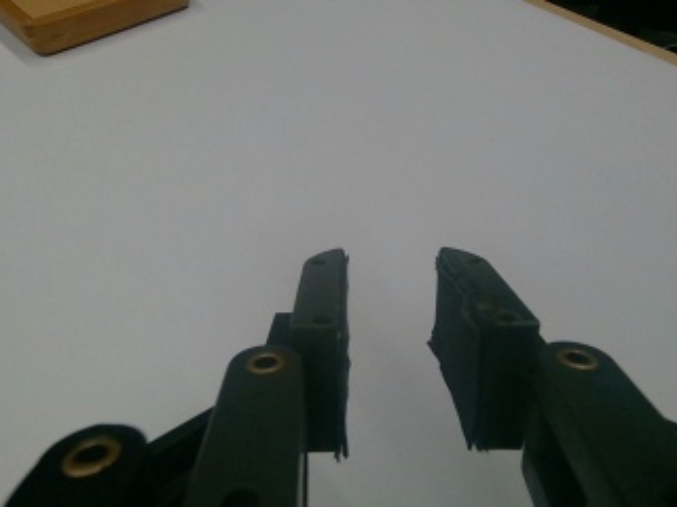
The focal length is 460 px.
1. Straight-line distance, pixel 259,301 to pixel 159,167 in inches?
about 4.1 inches
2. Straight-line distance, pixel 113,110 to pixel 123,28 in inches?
about 4.0 inches
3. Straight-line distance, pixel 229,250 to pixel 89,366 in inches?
about 2.9 inches
